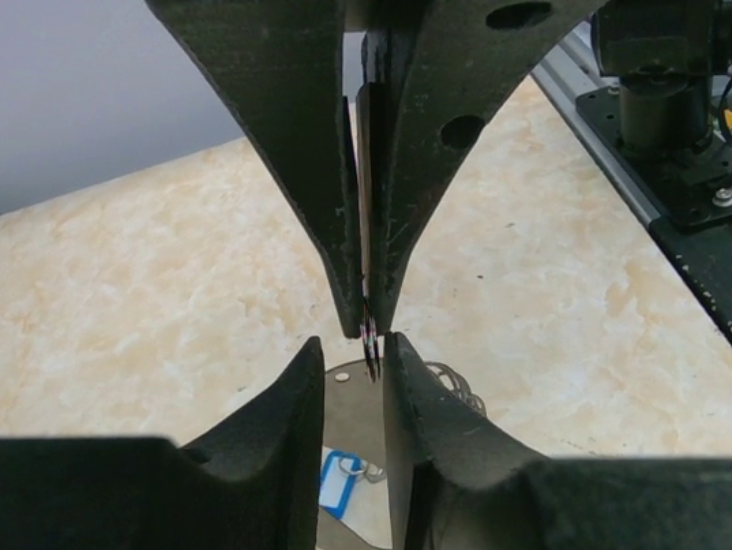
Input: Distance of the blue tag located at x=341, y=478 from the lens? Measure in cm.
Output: 34.4 cm.
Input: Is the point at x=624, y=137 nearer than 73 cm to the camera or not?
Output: Yes.
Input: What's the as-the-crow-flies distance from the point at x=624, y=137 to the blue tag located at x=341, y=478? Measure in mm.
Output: 336 mm.
